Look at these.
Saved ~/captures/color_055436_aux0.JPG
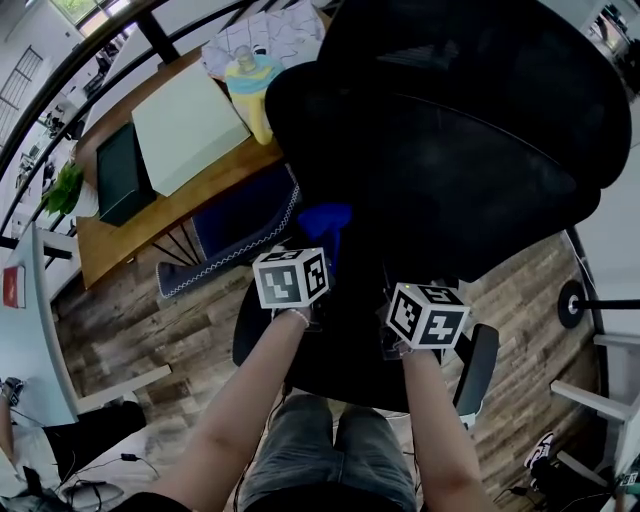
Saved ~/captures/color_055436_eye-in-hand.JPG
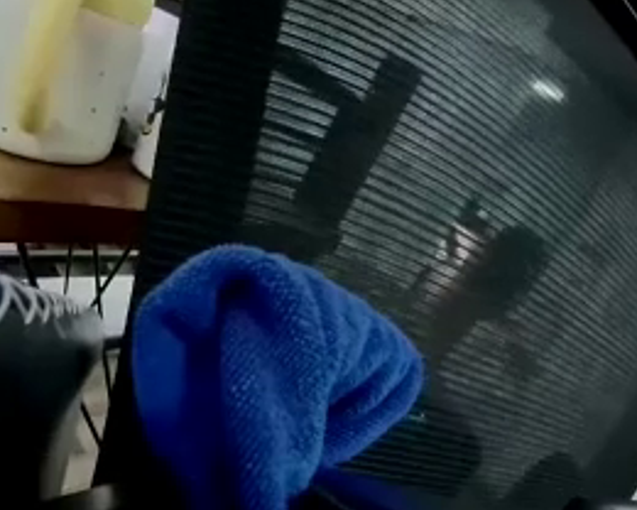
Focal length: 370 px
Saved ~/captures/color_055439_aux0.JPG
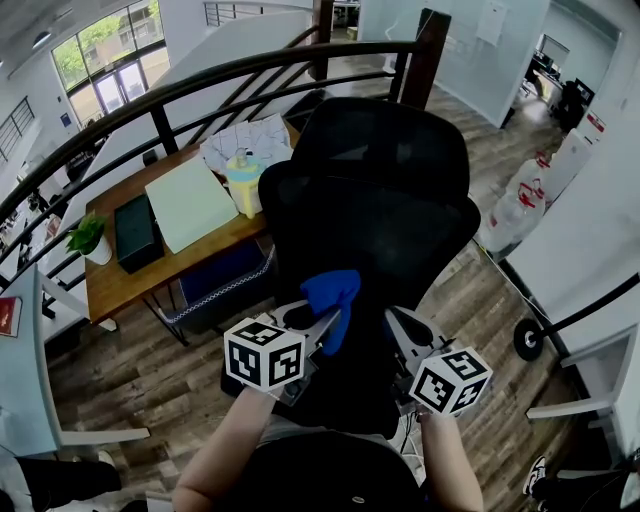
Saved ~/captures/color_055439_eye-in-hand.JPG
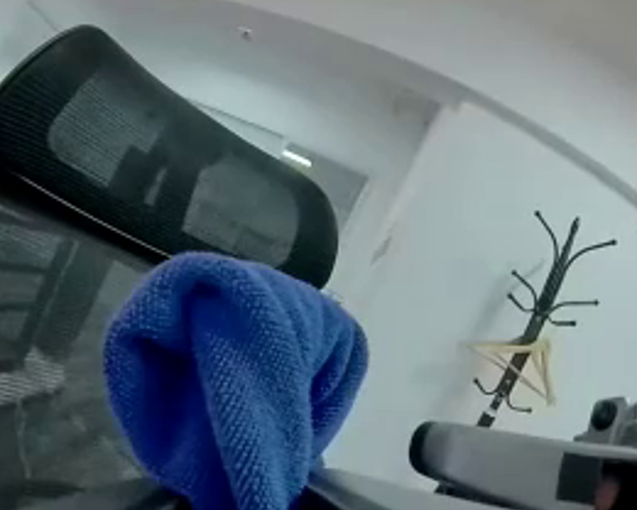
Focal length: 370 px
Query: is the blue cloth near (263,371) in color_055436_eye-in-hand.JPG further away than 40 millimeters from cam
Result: yes
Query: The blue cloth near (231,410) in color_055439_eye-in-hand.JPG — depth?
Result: The picture puts the blue cloth near (231,410) in color_055439_eye-in-hand.JPG at a depth of 71 millimeters.
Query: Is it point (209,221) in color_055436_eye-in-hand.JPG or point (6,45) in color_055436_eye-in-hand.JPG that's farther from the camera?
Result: Between point (209,221) in color_055436_eye-in-hand.JPG and point (6,45) in color_055436_eye-in-hand.JPG, the one lying at greater depth is point (6,45) in color_055436_eye-in-hand.JPG.
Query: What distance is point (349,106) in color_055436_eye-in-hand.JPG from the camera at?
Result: Relative to the camera, point (349,106) in color_055436_eye-in-hand.JPG sits at a depth of 146 millimeters.
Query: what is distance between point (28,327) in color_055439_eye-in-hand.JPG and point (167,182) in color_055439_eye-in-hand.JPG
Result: Point (28,327) in color_055439_eye-in-hand.JPG and point (167,182) in color_055439_eye-in-hand.JPG are 183 millimeters apart.
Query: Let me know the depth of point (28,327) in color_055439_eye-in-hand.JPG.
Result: From the lens, point (28,327) in color_055439_eye-in-hand.JPG is about 240 millimeters away.
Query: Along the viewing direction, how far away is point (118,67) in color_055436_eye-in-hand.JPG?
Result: The z-distance from the camera to point (118,67) in color_055436_eye-in-hand.JPG is 225 millimeters.
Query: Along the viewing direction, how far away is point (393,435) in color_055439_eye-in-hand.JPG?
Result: The picture puts point (393,435) in color_055439_eye-in-hand.JPG at a depth of 1421 millimeters.
